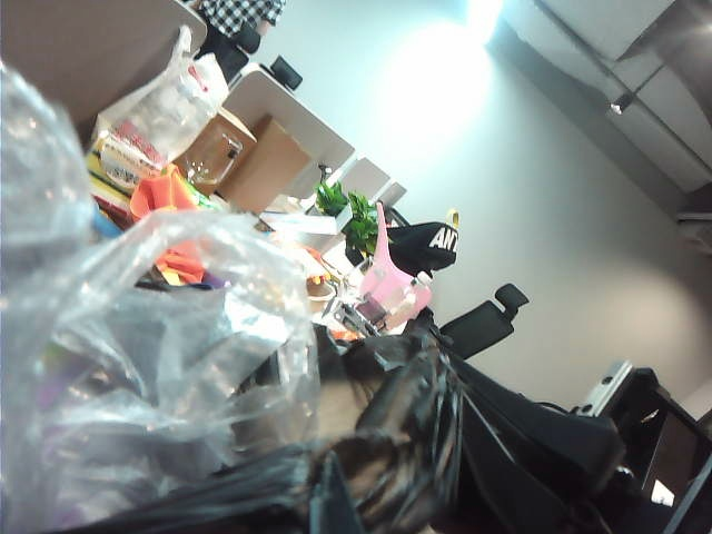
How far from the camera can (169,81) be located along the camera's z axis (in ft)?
2.647

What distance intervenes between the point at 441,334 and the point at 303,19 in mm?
3032

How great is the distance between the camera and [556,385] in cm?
439.6

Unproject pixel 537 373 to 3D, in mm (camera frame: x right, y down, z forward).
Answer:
(1501, 912, 4406)

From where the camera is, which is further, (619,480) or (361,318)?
(361,318)

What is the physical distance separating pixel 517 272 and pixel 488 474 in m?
4.348

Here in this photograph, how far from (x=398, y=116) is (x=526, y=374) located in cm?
251.3

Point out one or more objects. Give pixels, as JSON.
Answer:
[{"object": "black garbage bag", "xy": [435, 445]}]

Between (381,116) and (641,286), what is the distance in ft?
8.687

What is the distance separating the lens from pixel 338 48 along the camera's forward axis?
4417 millimetres

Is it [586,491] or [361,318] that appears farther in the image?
[361,318]

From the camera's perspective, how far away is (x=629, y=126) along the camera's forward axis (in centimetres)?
398.6

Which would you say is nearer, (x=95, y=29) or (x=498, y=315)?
(x=95, y=29)

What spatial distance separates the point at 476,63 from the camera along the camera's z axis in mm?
4314

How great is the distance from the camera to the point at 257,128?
4.145 ft

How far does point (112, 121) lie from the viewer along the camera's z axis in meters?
0.778

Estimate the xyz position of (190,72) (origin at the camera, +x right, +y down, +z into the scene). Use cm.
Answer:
(-28.8, -32.3, 83.8)

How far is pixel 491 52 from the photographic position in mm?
4300
